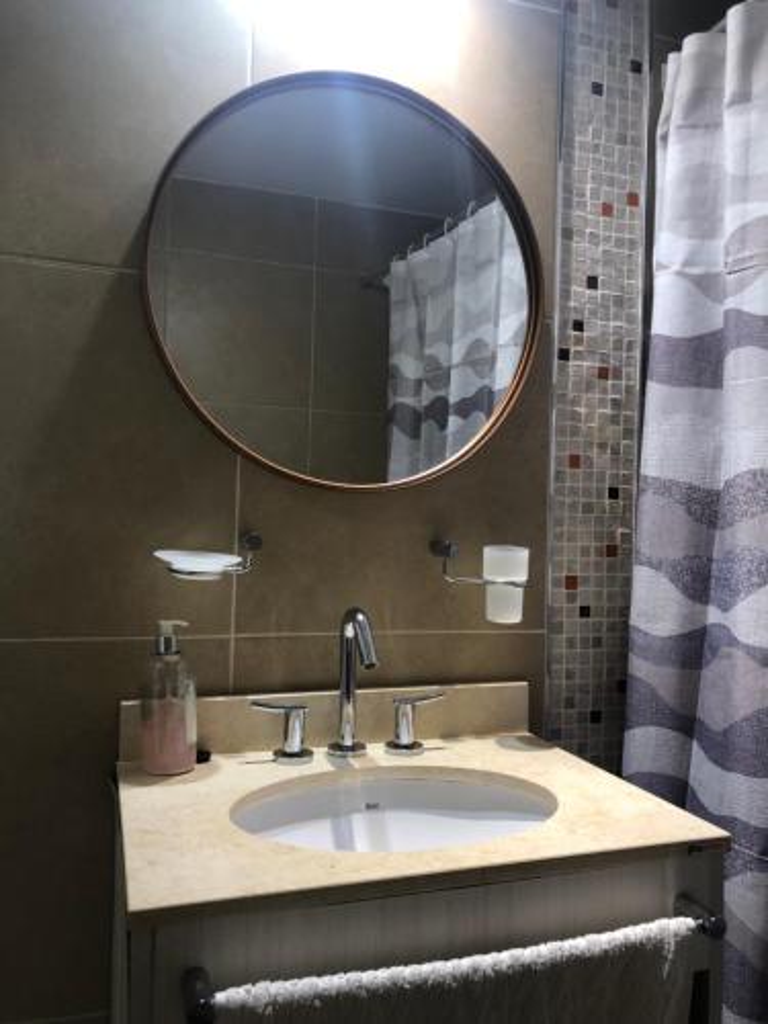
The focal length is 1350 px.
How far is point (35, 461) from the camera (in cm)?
163.8
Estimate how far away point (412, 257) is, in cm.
177.8
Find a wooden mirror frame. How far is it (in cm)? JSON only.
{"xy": [502, 195], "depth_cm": 183.3}
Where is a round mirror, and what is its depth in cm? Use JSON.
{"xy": [343, 281], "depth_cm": 175.0}
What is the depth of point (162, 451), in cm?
168.8
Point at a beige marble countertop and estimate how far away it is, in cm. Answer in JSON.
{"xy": [271, 873], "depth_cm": 134.6}
